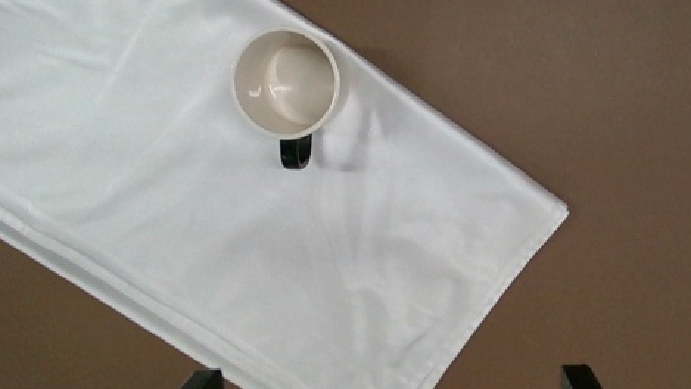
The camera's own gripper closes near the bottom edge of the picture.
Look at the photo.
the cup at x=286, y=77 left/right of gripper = left
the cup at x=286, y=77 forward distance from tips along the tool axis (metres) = 0.415
